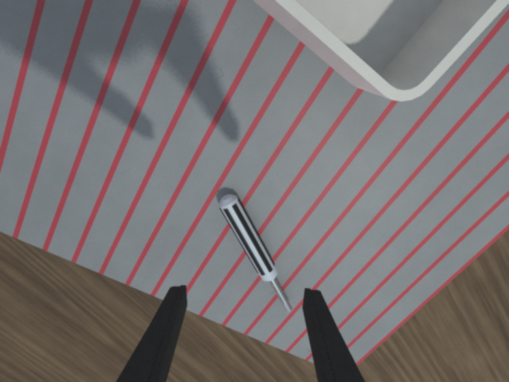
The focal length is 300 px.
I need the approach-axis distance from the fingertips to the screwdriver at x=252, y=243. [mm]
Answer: 93mm
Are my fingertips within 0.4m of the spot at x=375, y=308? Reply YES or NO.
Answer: YES
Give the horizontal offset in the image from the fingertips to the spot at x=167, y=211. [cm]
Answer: 5.9cm left
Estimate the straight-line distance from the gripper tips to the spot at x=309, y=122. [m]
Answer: 0.121m
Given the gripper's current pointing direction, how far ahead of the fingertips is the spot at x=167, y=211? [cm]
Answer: 10.7cm
